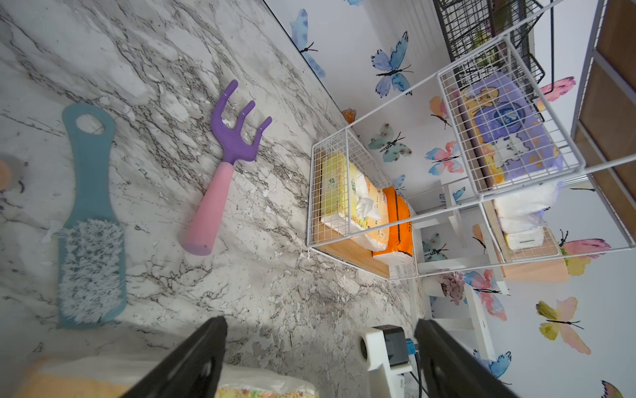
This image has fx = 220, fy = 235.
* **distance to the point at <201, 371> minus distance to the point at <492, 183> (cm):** -15
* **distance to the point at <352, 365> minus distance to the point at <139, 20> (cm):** 13
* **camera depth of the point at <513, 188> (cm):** 21
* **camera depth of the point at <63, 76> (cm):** 18
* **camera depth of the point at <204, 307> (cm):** 22
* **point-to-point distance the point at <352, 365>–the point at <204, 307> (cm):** 28
